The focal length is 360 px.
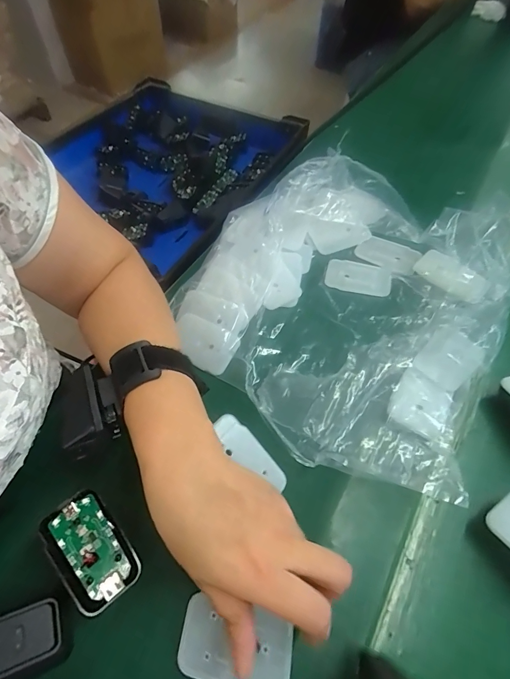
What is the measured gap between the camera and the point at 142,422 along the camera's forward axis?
0.224m

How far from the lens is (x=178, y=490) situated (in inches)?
8.03

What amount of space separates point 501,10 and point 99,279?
2.953 feet

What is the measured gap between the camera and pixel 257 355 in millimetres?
348

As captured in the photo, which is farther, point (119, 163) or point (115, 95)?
point (115, 95)

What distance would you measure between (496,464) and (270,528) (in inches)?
9.12

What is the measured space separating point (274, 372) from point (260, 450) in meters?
0.081

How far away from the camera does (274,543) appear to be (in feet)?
0.655

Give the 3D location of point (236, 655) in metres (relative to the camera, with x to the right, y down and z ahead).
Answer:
(-0.011, 0.168, 0.195)

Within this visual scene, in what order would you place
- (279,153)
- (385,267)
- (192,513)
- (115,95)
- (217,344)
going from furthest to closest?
1. (115,95)
2. (279,153)
3. (385,267)
4. (217,344)
5. (192,513)

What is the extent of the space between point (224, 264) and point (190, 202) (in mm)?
411

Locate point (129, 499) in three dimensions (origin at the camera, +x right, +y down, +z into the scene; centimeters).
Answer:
(-9.9, 12.6, 28.1)

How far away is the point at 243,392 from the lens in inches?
13.09

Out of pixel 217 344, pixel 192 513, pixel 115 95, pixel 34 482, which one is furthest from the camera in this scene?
pixel 115 95

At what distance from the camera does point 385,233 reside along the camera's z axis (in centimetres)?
41.6

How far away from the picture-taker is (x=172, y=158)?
0.782 meters

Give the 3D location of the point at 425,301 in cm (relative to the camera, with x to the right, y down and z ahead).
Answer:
(17.4, -4.0, 37.9)

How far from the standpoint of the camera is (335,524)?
0.916 ft

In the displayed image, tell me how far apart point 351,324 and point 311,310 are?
0.043 metres

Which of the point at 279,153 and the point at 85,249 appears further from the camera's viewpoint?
the point at 279,153

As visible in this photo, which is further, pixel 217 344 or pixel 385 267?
pixel 385 267

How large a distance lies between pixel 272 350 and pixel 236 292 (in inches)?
2.65

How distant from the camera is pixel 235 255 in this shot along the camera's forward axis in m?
0.387
